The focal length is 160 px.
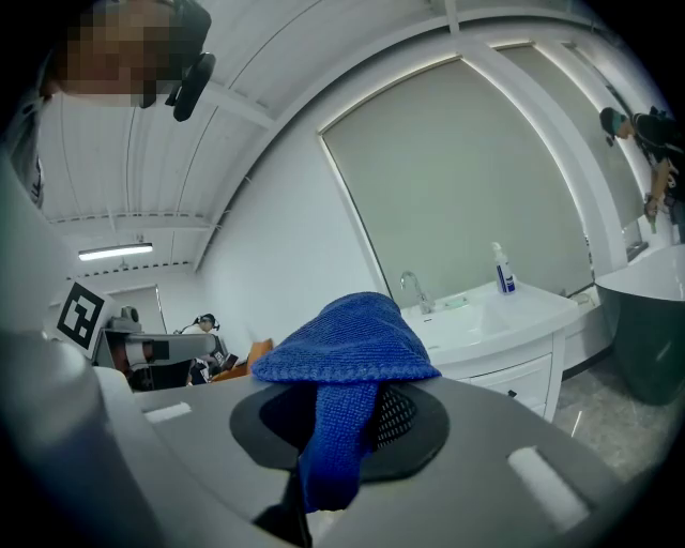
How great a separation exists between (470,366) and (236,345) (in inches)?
125.97

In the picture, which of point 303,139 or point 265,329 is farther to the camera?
point 265,329

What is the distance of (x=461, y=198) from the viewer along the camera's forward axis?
2.674 ft

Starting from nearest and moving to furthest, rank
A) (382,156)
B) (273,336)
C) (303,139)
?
1. (382,156)
2. (303,139)
3. (273,336)

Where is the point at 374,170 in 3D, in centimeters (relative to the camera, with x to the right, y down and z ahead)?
(23.9, -79.8, 107.6)

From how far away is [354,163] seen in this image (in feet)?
3.759

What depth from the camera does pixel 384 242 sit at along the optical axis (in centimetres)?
112.0

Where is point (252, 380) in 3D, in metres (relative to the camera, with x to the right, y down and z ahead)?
(-0.045, 0.052, 0.067)

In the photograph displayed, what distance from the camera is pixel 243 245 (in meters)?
1.856

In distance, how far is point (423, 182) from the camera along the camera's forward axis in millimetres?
919

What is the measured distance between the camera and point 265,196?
60.39 inches

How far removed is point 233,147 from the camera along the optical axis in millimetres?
1290

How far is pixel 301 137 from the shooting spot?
123.0 centimetres

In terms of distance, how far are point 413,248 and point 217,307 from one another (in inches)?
136.15

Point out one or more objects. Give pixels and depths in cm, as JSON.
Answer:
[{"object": "blue knitted cloth", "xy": [347, 336], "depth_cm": 8.2}]

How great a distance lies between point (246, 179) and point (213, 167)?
440mm

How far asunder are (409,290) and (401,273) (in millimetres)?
130

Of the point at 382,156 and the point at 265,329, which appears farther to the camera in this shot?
the point at 265,329
